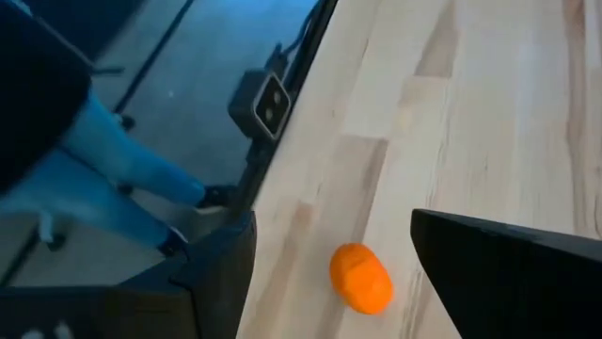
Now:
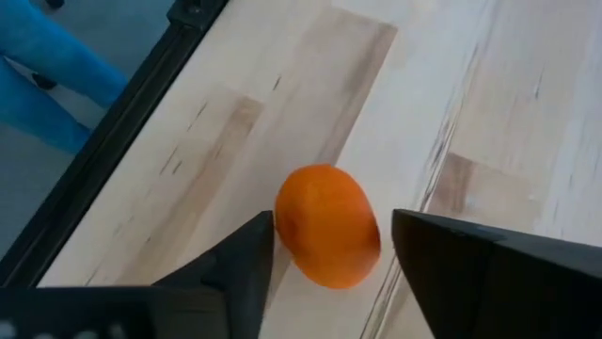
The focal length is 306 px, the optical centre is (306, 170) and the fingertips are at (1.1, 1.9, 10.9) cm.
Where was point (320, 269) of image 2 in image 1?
[358, 303]
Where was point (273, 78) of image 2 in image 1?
[316, 187]
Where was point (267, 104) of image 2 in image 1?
[315, 204]
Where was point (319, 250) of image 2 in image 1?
[359, 292]
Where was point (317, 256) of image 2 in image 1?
[355, 296]
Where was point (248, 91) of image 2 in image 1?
[302, 199]
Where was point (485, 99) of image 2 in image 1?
[453, 177]
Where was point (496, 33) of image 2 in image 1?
[452, 132]
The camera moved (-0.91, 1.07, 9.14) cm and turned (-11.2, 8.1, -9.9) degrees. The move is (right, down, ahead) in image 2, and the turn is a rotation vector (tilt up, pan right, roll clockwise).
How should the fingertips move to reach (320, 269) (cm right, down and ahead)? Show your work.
Match in image 1: (358, 303)
Lens distortion: small
Corrected for the turn = (358, 303) rotated by (11.2, -8.1, 9.9) degrees = (296, 239)
Shift in y = 239 - 269 = -30 px
Pixels from centre = 239 - 170 = 69 px
Depth = (focal length × move down - pixels from centre × move ahead) / shift = (306 × 1.07 - 69 × 9.14) / (-30) = (327.42 - 630.66) / (-30) = -303.24 / (-30) = 10.1 cm
Right of the camera = (x - centre x) × depth / focal length = (320 - 306) × 10.1 / 306 = 0.5 cm
Down from the camera = (y - centre y) × depth / focal length = (269 - 170) × 10.1 / 306 = 3.3 cm
From the fingertips = (right, down, depth) - fingertips = (0.5, 3.3, 10.1) - (1.1, 1.9, 10.9) = (-0.6, 1.4, -0.8) cm
If I closed now, would that point be between the fingertips? maybe
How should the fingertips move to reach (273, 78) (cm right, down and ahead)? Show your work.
Match in image 1: (316, 187)
Lens distortion: small
Corrected for the turn = (316, 187) rotated by (11.2, -8.1, 9.9) degrees = (275, 125)
Shift in y = 125 - 78 = 47 px
Pixels from centre = 125 - 170 = -45 px
Depth = (focal length × move down - pixels from centre × move ahead) / shift = (306 × 1.07 - (-45) × 9.14) / 47 = (327.42 - (-411.3)) / 47 = 738.72 / 47 = 15.7 cm
Right of the camera = (x - centre x) × depth / focal length = (273 - 306) × 15.7 / 306 = -1.7 cm
Down from the camera = (y - centre y) × depth / focal length = (78 - 170) × 15.7 / 306 = -4.7 cm
From the fingertips = (right, down, depth) - fingertips = (-1.7, -4.7, 15.7) - (1.1, 1.9, 10.9) = (-2.8, -6.6, 4.8) cm
If I closed now, would that point be between the fingertips? no
